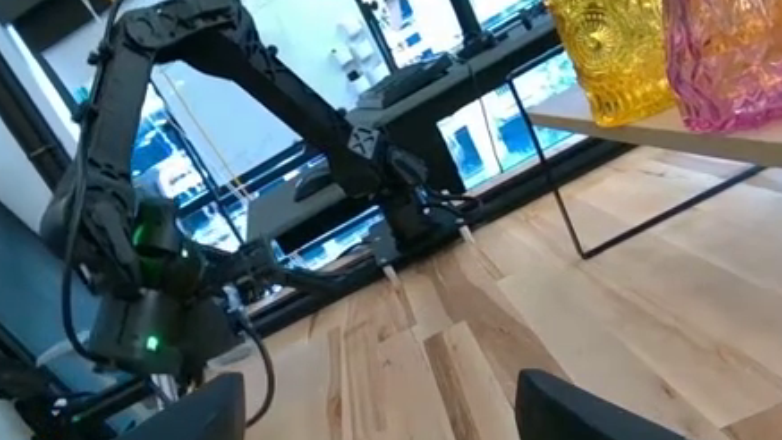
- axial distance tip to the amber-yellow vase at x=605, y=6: 250 millimeters.
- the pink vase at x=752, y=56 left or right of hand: Right.
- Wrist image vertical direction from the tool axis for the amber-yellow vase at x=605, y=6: Up.
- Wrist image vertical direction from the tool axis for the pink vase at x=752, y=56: Up.
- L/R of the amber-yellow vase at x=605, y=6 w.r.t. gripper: Right.
